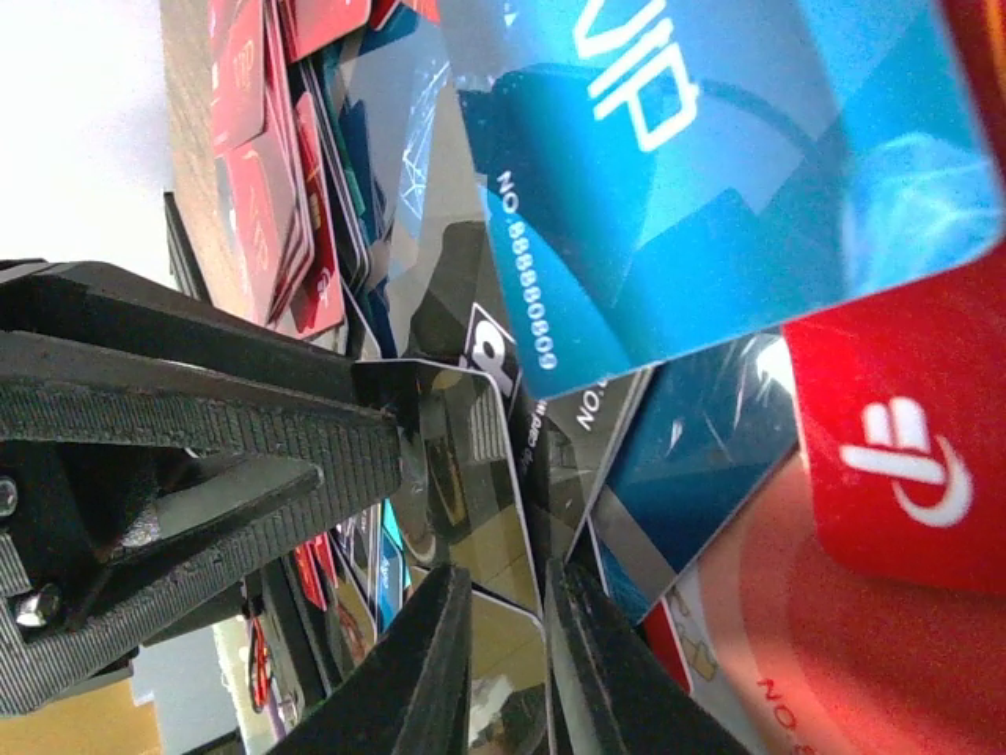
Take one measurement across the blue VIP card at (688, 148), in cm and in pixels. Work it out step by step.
True span ≈ 5.4 cm
Endpoints: (485, 201), (963, 77)
Apparent span = √((963 − 485)² + (201 − 77)²) = 494 px
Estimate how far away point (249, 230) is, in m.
0.19
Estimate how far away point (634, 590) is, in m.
0.08
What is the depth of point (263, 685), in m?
0.34
